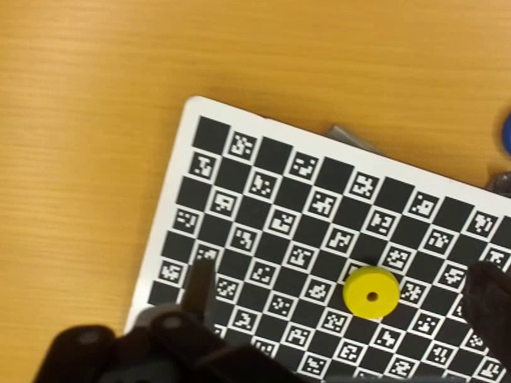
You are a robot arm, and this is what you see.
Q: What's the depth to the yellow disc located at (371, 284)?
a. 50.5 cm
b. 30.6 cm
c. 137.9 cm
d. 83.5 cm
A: b.
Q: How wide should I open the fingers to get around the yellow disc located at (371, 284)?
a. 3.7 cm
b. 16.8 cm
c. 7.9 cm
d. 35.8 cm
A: a.
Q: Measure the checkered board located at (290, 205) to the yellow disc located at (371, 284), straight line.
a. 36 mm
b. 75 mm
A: b.
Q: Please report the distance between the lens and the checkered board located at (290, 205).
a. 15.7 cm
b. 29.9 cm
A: b.
